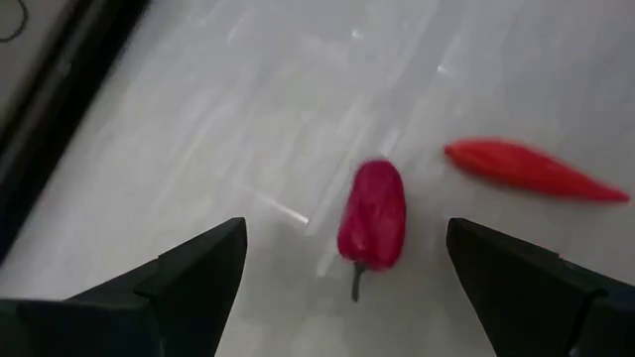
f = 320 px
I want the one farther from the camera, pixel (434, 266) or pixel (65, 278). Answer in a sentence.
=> Seen from the camera, of pixel (434, 266) and pixel (65, 278) the further one is pixel (65, 278).
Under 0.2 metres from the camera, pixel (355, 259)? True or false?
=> True
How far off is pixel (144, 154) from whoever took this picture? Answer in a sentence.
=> The photo places pixel (144, 154) at a depth of 0.14 metres.
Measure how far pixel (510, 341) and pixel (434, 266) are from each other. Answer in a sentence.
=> The distance separating pixel (510, 341) and pixel (434, 266) is roughly 0.04 metres.
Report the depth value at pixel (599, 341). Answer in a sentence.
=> Along the camera's viewing axis, pixel (599, 341) is 0.06 metres out.
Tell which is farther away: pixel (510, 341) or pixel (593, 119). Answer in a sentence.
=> Seen from the camera, of pixel (510, 341) and pixel (593, 119) the further one is pixel (593, 119).
